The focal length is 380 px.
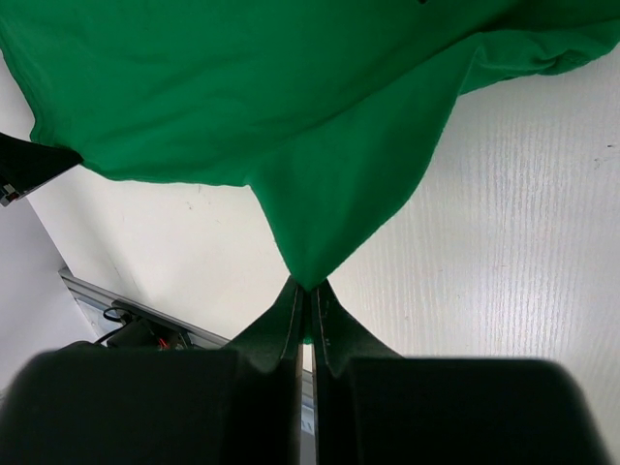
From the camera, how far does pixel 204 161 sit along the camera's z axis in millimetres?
336

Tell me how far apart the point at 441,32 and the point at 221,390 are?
21.0 cm

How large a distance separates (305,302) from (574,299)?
0.644 feet

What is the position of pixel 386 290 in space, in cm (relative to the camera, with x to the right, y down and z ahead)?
(6.1, 4.3, 30.8)

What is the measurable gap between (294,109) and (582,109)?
0.538 feet

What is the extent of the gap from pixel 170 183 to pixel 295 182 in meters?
0.283

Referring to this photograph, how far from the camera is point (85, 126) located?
1.343ft

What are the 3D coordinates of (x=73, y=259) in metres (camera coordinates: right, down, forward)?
(-0.443, 0.040, 0.697)

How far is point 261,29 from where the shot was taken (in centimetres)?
24.0

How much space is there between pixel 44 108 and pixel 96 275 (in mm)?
319

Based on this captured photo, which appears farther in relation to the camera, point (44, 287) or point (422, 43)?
point (44, 287)

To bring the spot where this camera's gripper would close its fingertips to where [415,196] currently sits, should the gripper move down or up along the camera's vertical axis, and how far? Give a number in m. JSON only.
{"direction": "up", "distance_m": 0.045}

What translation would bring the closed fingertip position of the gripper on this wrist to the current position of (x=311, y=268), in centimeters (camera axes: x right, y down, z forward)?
(0.2, -0.7, -1.6)

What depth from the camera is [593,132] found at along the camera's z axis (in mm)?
182

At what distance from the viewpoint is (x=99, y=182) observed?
0.482 m

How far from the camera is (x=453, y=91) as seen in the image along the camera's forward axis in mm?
170

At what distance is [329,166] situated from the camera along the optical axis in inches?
5.94

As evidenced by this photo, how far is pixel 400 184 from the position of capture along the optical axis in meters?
0.158

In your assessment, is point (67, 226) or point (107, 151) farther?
point (67, 226)

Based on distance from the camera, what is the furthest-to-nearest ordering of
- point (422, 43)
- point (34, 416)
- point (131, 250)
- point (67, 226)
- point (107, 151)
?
1. point (67, 226)
2. point (131, 250)
3. point (107, 151)
4. point (422, 43)
5. point (34, 416)

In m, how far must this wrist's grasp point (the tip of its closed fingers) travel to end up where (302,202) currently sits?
0.031

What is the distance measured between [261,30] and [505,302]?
240 mm

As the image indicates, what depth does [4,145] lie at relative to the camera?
407mm

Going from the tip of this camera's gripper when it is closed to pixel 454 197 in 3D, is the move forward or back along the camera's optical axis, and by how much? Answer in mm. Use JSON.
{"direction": "forward", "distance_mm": 86}

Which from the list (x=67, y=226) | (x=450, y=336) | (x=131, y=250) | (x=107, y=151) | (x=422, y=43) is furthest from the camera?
(x=67, y=226)

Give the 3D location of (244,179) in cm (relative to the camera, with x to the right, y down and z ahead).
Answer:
(-5.7, -4.9, 32.2)

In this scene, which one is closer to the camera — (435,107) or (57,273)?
(435,107)
